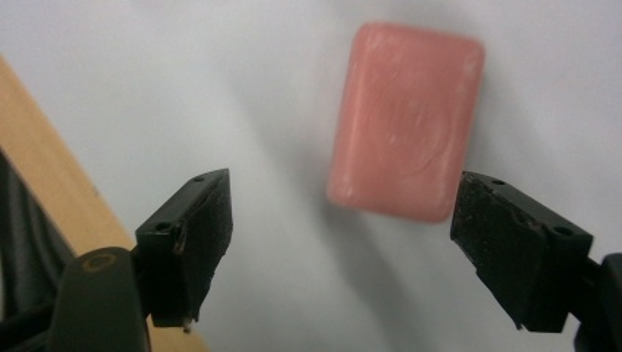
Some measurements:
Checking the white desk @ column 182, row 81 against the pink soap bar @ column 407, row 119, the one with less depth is the pink soap bar.
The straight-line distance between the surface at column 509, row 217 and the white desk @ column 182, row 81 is 5.8 in.
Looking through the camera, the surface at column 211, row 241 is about 3.3 in away.
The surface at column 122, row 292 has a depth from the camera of 2.2 in.
